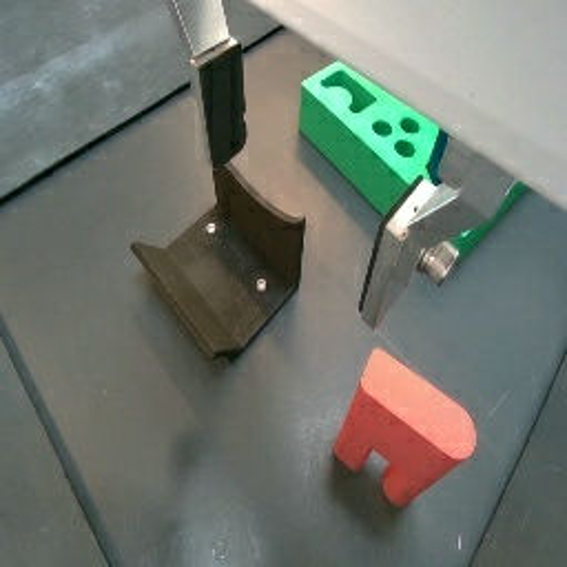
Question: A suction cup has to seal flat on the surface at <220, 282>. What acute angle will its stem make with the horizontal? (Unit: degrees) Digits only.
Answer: 90

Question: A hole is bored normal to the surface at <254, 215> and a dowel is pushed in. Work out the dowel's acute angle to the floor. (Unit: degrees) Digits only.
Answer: 1

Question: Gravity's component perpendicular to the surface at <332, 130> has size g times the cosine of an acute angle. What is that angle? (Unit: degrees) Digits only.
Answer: 90

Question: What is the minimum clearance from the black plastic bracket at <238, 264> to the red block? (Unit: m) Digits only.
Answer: 0.095

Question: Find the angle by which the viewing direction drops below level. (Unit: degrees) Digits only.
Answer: 55

